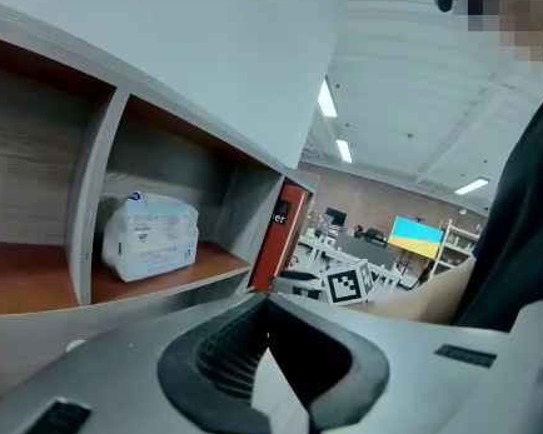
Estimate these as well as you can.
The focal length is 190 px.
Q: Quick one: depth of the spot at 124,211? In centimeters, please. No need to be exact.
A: about 19 centimeters
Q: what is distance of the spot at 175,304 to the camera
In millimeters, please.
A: about 424 millimeters
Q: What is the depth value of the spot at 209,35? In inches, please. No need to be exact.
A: about 10 inches
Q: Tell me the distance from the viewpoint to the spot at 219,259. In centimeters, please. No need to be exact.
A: about 37 centimeters
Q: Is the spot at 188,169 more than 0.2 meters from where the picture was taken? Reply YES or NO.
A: YES
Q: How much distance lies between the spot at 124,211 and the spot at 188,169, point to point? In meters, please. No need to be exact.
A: about 0.17 meters
